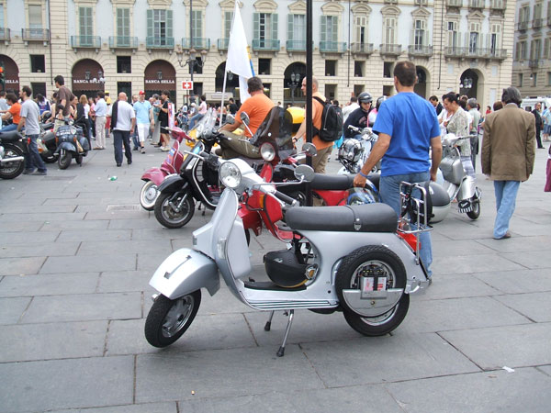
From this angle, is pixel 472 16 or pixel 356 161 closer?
pixel 356 161

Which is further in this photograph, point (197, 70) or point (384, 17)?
point (384, 17)

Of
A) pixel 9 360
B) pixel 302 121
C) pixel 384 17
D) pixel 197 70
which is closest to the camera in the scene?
pixel 9 360

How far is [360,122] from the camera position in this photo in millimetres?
10523

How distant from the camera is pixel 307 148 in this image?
4398mm

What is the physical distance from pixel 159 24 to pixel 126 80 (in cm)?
484

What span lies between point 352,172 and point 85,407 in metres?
6.01

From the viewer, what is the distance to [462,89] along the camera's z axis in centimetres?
5228

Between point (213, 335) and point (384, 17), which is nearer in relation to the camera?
point (213, 335)

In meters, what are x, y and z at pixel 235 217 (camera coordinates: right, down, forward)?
(-0.25, 0.06, 3.62)

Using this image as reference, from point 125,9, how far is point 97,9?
1.95 m

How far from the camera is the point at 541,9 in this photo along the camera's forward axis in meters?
61.0

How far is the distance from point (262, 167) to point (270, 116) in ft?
2.00

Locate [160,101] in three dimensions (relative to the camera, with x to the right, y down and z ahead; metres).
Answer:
(-3.93, -3.58, 20.09)

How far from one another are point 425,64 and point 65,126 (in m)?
41.7

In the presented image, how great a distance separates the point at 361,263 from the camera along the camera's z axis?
365 centimetres

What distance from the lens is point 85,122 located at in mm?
17047

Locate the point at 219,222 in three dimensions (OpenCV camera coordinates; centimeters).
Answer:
(-35, 10, 361)

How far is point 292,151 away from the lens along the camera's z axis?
621 cm

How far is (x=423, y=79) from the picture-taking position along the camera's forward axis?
51.3m

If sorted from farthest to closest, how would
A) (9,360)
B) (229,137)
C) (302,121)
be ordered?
(302,121) > (229,137) > (9,360)

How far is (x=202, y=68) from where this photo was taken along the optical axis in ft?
146

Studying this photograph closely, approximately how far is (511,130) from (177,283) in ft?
15.2
